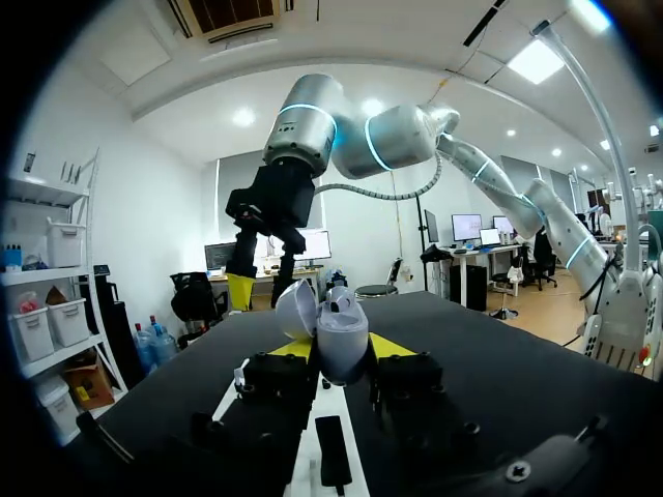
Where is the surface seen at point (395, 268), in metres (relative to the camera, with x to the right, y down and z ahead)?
(0.425, 0.128, 1.702)

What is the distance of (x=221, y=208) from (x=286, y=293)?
124.48 inches

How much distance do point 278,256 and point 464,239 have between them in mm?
2447

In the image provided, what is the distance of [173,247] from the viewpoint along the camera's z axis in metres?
2.04

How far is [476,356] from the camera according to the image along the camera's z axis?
255 millimetres

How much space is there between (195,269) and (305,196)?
2.93 metres

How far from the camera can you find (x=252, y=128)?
7.060 feet

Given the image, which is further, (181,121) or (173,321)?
(173,321)

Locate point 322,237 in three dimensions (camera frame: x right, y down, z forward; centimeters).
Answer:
(-22.6, -17.8, 257.8)

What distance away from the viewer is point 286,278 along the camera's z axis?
28.3 cm

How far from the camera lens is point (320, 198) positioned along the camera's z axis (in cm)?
284.2

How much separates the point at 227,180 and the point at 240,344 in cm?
299.3

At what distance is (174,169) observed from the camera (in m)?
2.02

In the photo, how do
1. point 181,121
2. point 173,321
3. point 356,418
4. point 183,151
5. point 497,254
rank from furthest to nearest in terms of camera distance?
point 497,254 → point 183,151 → point 173,321 → point 181,121 → point 356,418

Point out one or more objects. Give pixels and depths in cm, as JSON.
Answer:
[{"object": "case", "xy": [340, 329], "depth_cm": 9.5}]

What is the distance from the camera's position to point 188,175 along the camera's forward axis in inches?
91.83

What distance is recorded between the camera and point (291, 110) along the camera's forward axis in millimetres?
259

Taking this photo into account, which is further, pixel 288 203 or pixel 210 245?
pixel 210 245
